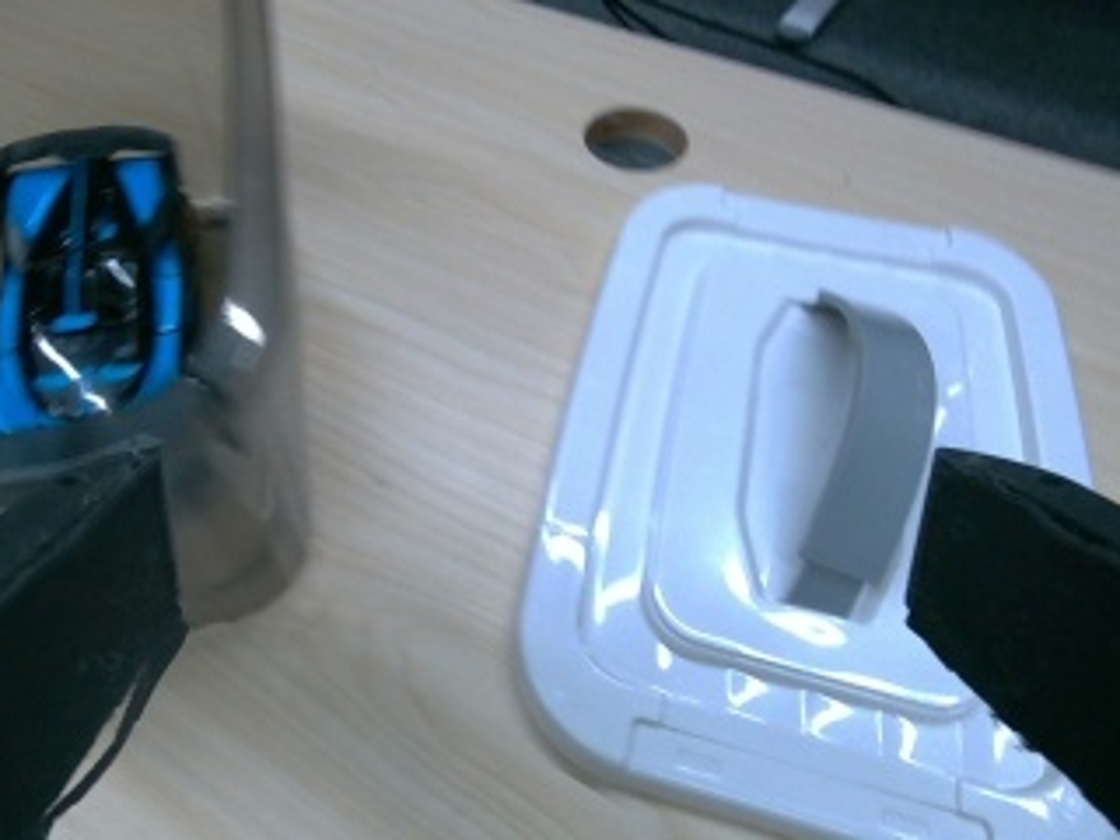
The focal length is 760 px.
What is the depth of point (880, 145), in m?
0.36
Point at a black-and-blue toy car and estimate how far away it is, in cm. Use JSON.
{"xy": [92, 323], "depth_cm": 25.0}
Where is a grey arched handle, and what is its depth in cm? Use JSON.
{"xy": [880, 463], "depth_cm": 21.5}
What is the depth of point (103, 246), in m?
0.26
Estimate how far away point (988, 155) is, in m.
0.35
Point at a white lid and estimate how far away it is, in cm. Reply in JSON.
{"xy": [782, 712], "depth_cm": 22.1}
